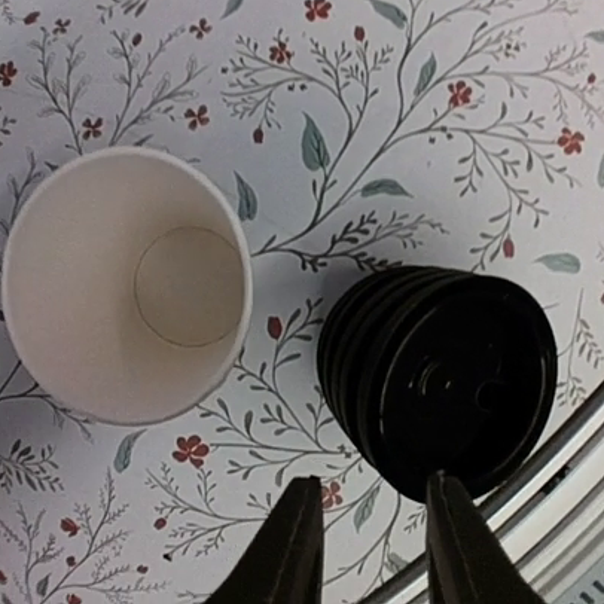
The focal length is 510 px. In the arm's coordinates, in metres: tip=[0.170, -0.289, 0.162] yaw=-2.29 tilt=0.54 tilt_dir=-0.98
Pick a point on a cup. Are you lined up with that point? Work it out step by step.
Cup: pixel (125, 281)
Going straight down, the gripper lands at: (340, 403)
Offset right in the image ≈ -0.101 m
Offset up in the image ≈ 0.042 m
Image right, in the arm's axes = (cos(yaw), sin(yaw)) = (cos(-2.29), sin(-2.29)) = (-0.659, -0.752)
Image up, in the arm's axes = (-sin(yaw), cos(yaw)) = (0.752, -0.659)
Move = offset right × image right + offset up × image up = -0.101 × (-0.659, -0.752) + 0.042 × (0.752, -0.659) = (0.098, 0.048) m
Goal = tip + move = (0.170, -0.289) + (0.098, 0.048) = (0.268, -0.241) m
Distance to move = √(0.098² + 0.048²) = 0.109 m
Lined up (within 0.02 m)? 0.109 ≥ 0.02, so no
